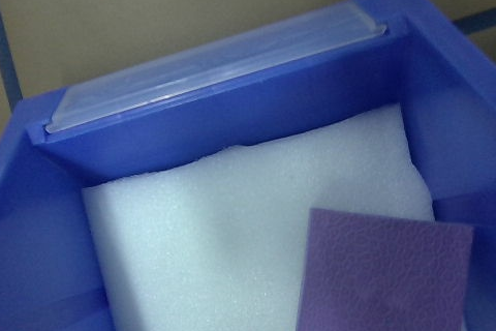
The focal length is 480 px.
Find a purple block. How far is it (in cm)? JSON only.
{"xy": [384, 288], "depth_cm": 18.0}
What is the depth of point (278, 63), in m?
0.212
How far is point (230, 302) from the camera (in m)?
0.248
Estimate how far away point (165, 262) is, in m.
0.252
